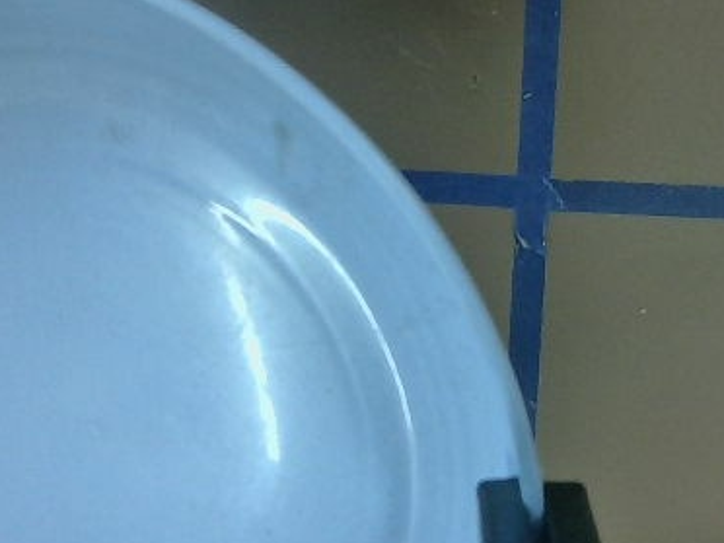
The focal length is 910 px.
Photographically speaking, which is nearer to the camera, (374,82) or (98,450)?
(98,450)

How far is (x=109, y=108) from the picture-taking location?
0.558ft

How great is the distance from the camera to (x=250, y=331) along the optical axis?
0.183m

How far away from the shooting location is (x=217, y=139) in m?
0.171

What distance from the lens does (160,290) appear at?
0.183 metres

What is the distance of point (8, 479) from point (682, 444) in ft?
0.631

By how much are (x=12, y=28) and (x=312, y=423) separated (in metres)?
0.091

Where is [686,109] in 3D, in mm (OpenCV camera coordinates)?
(91, -45, 245)

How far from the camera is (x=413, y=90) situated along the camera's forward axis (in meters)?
0.258

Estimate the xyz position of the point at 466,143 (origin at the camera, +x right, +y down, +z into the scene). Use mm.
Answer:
(30, -37, 261)

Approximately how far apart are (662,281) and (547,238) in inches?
1.45

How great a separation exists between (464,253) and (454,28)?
0.220ft

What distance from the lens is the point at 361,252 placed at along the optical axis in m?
0.175

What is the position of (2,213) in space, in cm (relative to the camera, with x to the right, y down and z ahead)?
(-6.7, -1.1, 17.9)

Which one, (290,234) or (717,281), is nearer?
(290,234)

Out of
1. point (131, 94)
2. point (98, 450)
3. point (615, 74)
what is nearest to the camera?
point (131, 94)

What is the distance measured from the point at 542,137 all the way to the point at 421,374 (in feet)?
0.349

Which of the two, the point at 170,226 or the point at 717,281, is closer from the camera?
the point at 170,226

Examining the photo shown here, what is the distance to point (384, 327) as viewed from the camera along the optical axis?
17.8 cm

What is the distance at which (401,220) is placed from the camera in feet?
0.555

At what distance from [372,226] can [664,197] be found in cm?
12.0

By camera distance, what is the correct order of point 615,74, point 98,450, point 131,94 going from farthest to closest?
point 615,74, point 98,450, point 131,94

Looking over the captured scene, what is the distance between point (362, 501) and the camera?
0.607 ft
